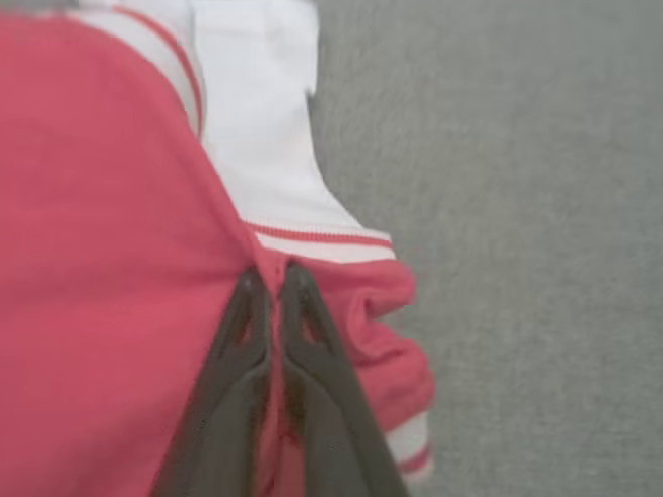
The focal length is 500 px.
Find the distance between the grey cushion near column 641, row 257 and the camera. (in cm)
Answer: 18.1 cm.
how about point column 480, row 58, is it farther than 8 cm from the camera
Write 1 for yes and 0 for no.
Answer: 1
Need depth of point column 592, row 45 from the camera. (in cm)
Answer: 21.2 cm.
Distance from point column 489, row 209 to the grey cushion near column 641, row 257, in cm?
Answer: 5.6 cm.
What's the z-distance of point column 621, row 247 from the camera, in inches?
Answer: 7.1 in.
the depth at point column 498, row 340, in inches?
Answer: 6.3 in.
